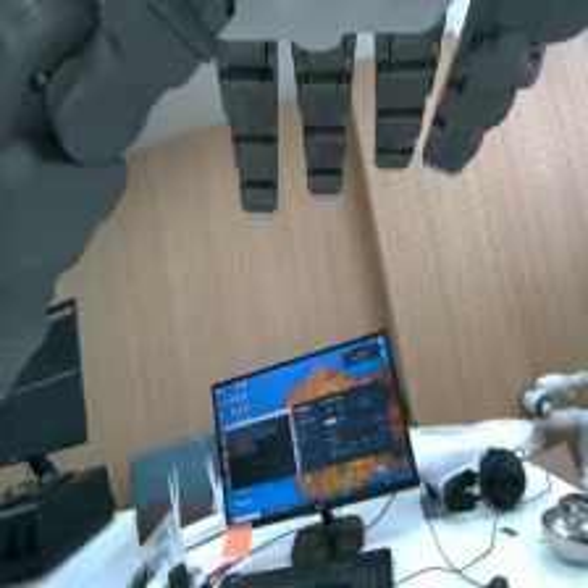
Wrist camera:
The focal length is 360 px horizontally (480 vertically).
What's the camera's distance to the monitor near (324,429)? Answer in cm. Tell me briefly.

Looks like 102 cm.

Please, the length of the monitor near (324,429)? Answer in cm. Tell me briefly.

About 53 cm, I think.

